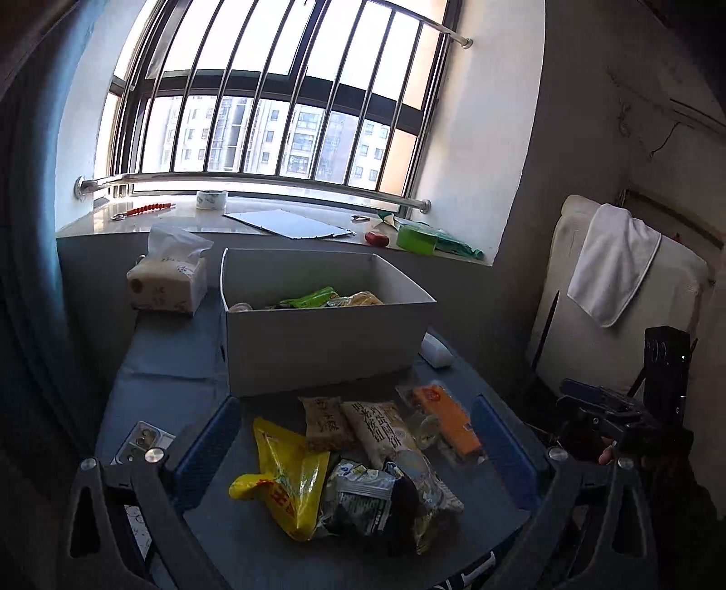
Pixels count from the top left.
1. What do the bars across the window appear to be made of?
The bars across the window appear to be made of metal.
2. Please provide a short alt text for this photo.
A gripper faces assorted packets and an open white box on a table beside a barred window.
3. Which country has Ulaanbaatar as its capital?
Mongolia
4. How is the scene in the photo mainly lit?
By daylight from the window
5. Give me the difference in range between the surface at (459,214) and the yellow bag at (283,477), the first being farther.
71.6 cm.
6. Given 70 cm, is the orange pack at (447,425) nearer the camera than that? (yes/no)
Yes.
